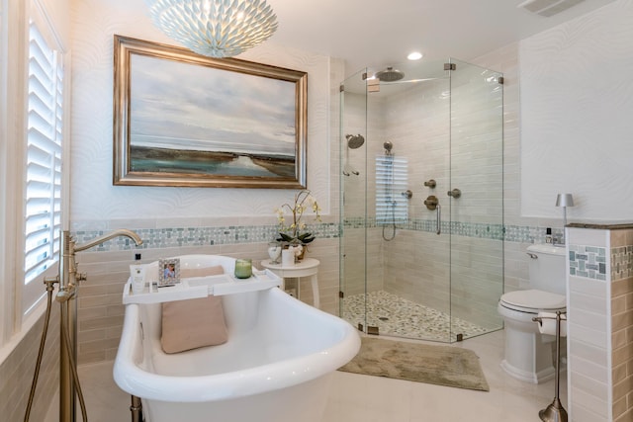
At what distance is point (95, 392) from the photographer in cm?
199

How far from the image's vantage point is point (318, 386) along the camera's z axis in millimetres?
1138

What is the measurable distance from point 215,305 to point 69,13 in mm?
2239

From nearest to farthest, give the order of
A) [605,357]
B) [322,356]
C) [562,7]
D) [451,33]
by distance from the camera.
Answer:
[322,356], [605,357], [562,7], [451,33]

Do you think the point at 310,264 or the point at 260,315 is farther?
the point at 310,264

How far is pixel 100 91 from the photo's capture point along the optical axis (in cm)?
228

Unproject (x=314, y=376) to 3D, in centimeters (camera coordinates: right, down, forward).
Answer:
(-1, 53, 102)

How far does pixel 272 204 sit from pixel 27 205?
5.66 feet

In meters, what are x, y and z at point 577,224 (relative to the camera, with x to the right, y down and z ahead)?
(1.33, 0.07, 1.62)

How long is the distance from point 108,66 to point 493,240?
3509 millimetres

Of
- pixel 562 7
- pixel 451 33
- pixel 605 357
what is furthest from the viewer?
pixel 451 33

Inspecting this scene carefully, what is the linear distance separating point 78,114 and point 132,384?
2.09 meters

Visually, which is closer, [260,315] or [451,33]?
[260,315]

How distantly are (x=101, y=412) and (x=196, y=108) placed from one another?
2107 millimetres

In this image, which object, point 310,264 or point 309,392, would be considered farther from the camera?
point 310,264

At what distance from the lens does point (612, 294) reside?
4.93 feet

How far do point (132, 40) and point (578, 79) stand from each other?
3.38m

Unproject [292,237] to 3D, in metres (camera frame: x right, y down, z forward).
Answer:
(-0.21, 0.23, 2.75)

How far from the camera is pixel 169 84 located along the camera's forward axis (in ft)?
8.02

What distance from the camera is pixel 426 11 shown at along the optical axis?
2393 millimetres

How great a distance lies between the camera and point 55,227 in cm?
186

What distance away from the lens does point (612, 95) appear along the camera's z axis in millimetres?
2283

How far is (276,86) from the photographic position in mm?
2863
